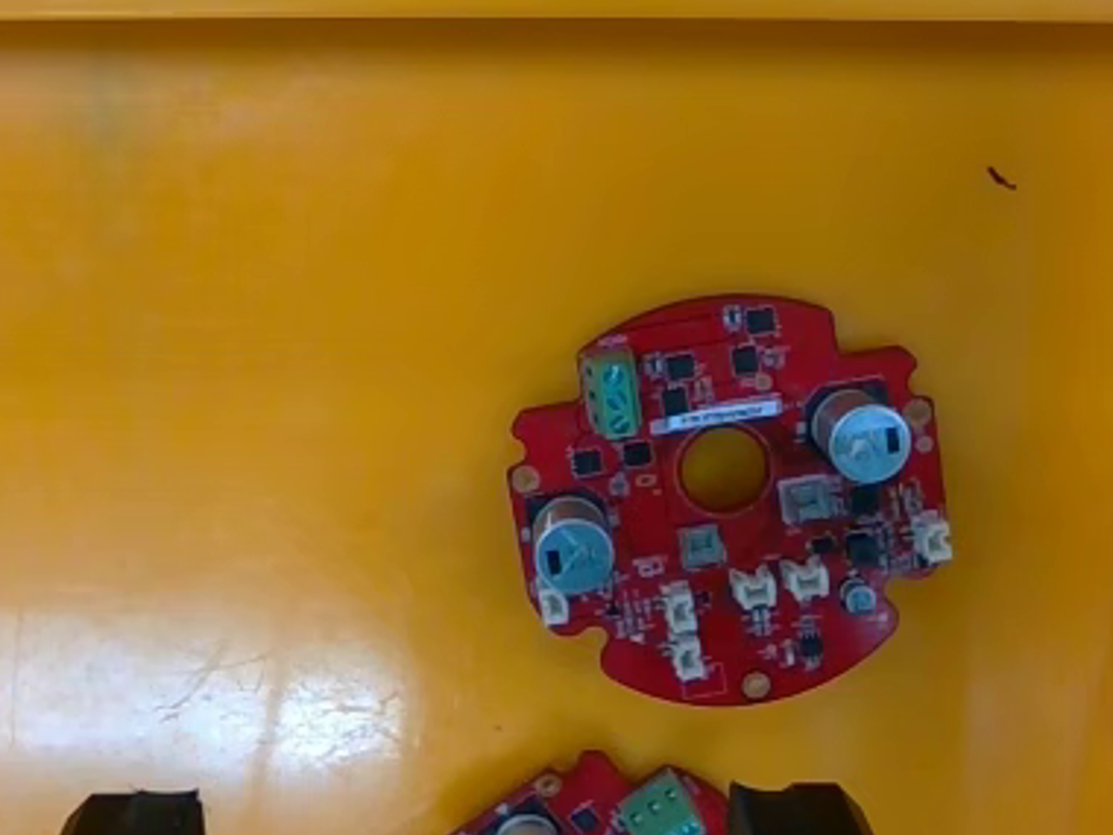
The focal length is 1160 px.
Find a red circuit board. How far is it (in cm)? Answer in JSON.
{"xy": [771, 373], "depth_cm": 24.2}
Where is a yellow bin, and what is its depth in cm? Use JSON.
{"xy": [209, 60], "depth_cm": 22.8}
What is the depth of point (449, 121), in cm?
23.2
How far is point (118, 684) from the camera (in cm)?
27.1
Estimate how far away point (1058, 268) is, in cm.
24.1
